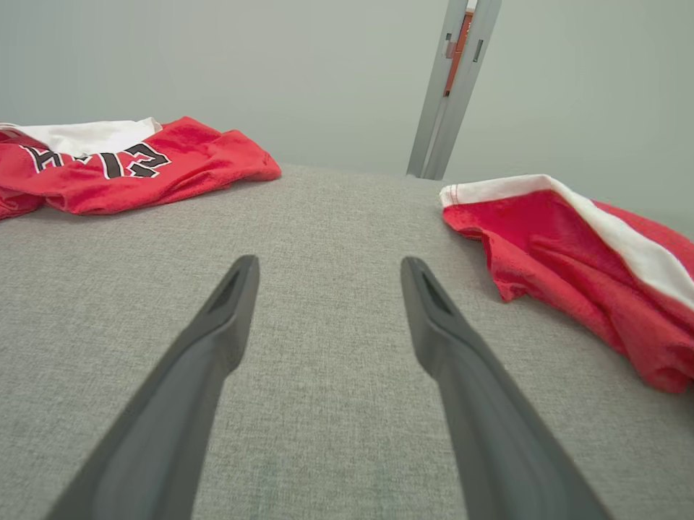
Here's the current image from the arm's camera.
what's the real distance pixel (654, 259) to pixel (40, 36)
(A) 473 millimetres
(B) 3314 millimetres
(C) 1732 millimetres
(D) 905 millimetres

D

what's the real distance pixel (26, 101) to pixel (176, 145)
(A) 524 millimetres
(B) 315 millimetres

A

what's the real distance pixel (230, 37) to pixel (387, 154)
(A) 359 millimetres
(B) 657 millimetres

A

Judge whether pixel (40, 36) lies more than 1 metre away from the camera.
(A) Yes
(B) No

B

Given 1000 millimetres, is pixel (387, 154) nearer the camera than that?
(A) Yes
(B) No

A

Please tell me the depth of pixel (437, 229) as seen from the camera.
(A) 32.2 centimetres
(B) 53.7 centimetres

A

